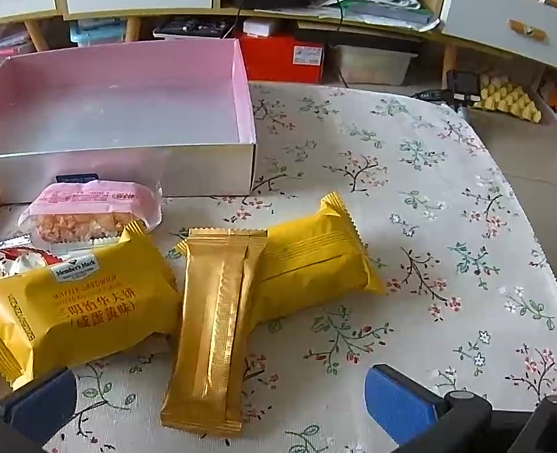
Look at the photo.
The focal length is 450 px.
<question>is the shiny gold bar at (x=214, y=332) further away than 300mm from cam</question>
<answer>No</answer>
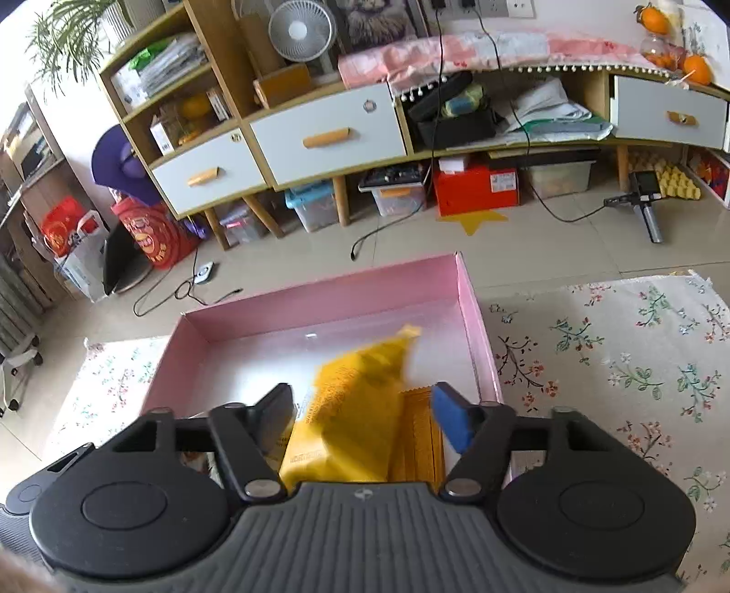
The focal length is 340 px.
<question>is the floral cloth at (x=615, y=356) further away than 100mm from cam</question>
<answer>Yes</answer>
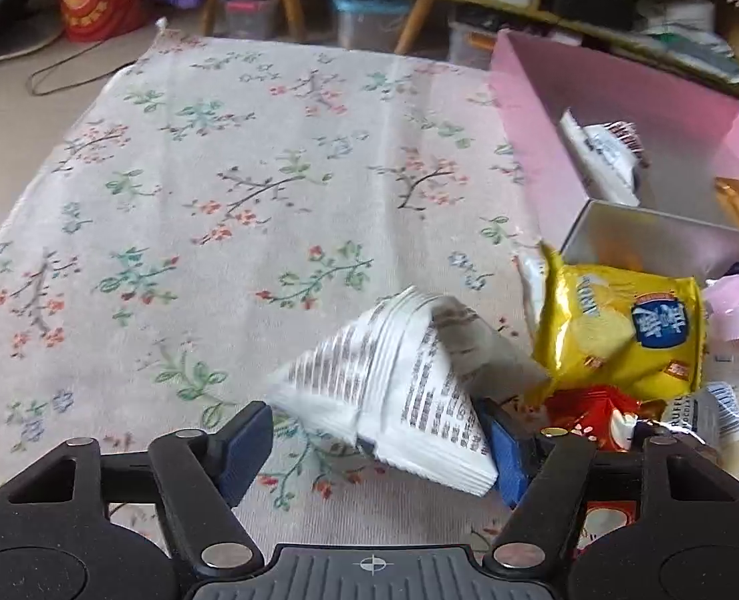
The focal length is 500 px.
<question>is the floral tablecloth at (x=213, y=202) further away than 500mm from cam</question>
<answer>No</answer>
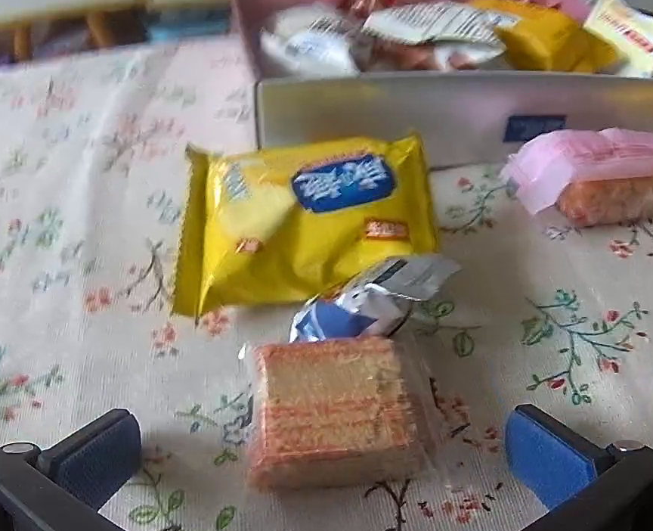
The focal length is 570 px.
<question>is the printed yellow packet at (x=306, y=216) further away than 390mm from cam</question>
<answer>No</answer>
